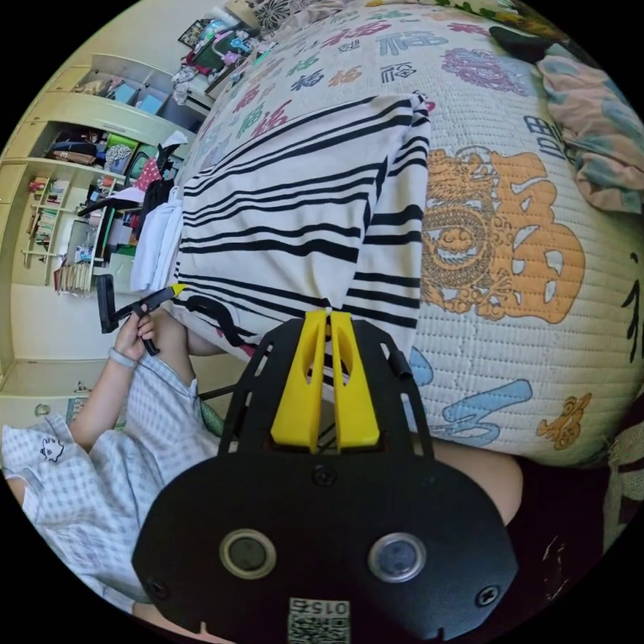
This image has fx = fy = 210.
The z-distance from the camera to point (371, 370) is 8.1 centimeters.
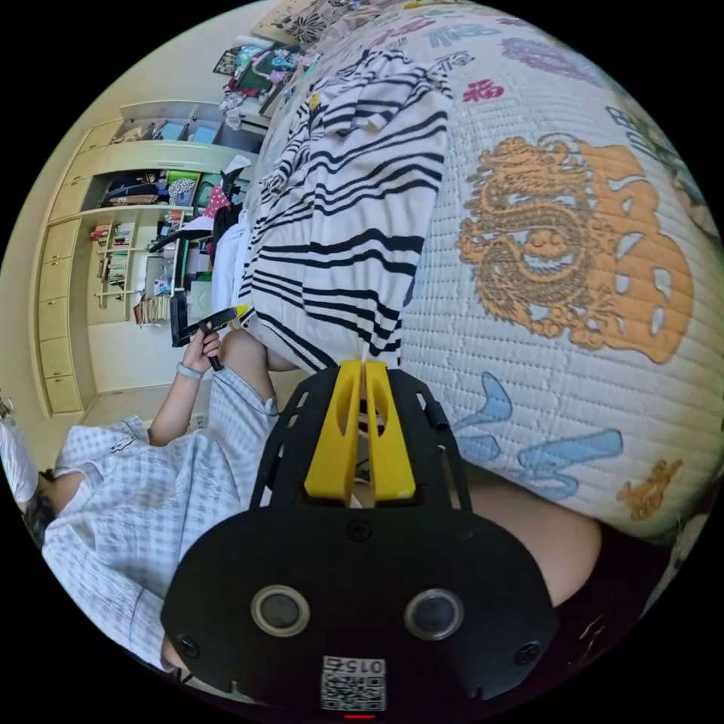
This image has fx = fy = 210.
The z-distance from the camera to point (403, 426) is 7.9 centimeters.
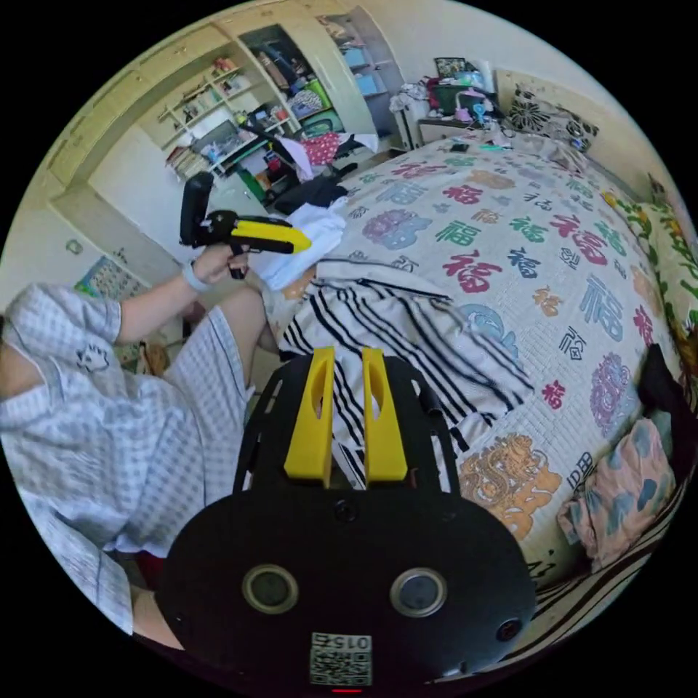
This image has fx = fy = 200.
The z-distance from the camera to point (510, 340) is 28.9 centimeters.
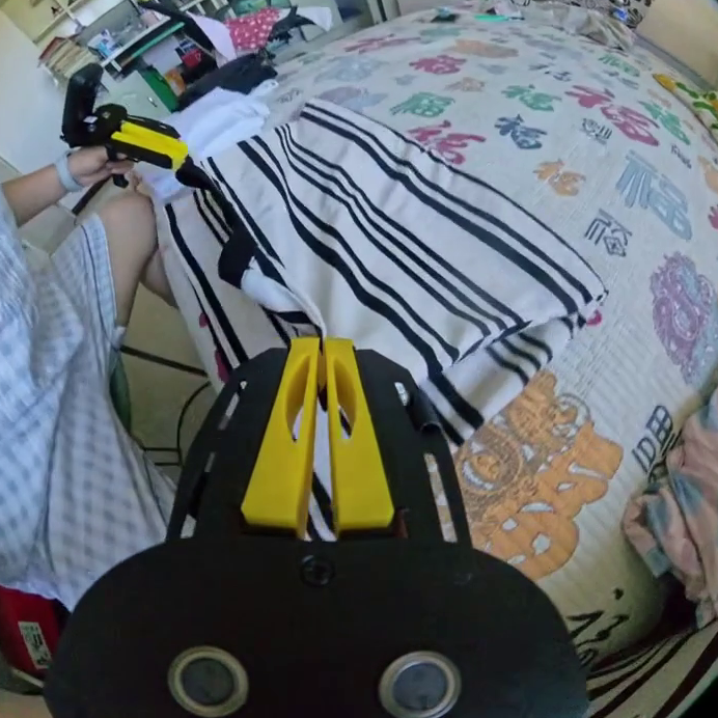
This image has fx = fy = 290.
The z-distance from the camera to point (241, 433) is 7.5 centimeters.
